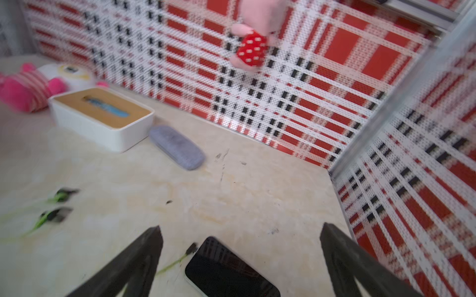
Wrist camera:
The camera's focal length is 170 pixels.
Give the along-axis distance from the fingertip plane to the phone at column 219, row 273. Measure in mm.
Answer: 87 mm
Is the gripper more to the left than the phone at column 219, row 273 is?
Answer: Nope
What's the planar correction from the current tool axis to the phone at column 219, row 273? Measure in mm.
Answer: Left 34 mm; down 197 mm
